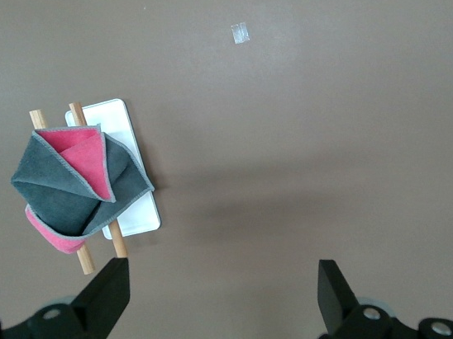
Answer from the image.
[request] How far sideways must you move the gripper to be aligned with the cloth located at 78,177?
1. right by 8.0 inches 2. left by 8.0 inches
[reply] 2.
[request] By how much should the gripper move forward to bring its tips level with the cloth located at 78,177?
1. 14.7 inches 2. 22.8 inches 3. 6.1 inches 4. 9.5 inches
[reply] 4.
